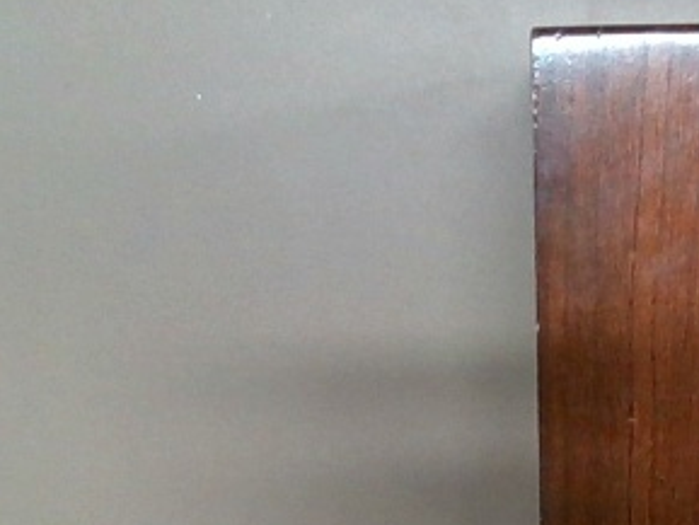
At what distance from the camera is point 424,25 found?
0.556 metres

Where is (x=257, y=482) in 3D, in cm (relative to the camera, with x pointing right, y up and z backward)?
(-5.7, -14.2, -61.3)

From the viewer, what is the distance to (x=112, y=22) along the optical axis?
0.591 metres

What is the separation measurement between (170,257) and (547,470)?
31.6 centimetres

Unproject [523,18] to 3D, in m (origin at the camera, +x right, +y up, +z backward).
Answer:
(0.102, 0.142, -0.544)

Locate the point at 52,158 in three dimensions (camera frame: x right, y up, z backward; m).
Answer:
(-0.177, 0.062, -0.609)

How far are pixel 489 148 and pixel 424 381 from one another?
0.488 feet

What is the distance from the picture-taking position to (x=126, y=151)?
1.969 feet

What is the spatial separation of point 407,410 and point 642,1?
28.4 cm

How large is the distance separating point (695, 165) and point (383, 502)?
0.341 metres

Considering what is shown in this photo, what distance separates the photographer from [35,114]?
0.608 metres

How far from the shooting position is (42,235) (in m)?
0.618

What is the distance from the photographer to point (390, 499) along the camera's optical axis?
598mm

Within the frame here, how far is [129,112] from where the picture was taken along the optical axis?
1.957 ft

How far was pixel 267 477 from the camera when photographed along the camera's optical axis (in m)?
0.612

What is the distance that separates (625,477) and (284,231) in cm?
29.2

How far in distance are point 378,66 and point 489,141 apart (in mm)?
79

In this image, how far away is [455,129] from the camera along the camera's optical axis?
56.0 centimetres

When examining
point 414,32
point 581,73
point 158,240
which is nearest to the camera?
point 581,73

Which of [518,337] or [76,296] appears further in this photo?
[76,296]

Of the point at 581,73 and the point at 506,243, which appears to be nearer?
the point at 581,73

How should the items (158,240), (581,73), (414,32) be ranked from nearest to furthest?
(581,73)
(414,32)
(158,240)

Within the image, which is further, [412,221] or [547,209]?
[412,221]
